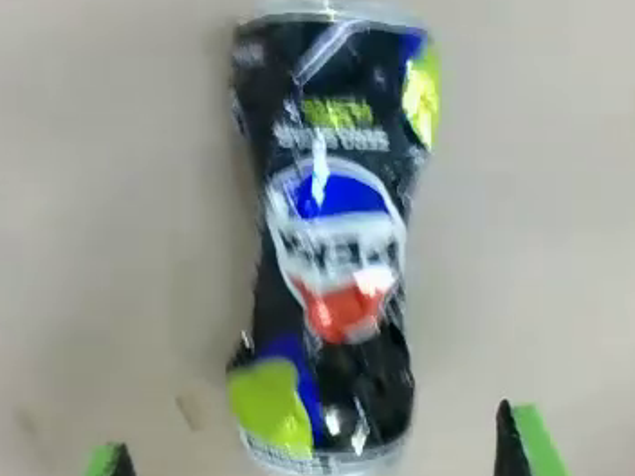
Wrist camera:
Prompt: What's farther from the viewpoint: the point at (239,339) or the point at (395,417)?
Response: the point at (239,339)

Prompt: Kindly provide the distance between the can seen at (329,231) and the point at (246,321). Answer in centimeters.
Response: 6.1 cm

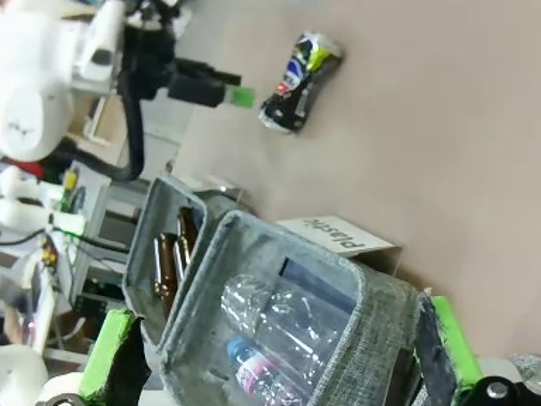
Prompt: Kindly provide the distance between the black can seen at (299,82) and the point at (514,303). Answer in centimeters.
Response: 39.3 cm

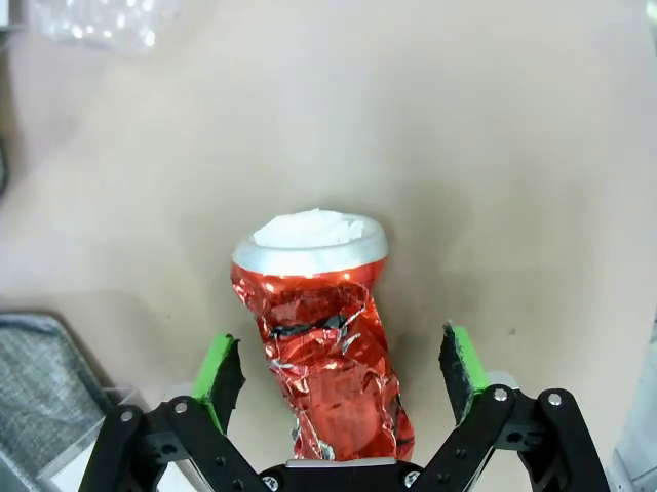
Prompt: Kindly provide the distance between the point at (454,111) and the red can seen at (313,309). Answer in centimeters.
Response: 8.7 cm

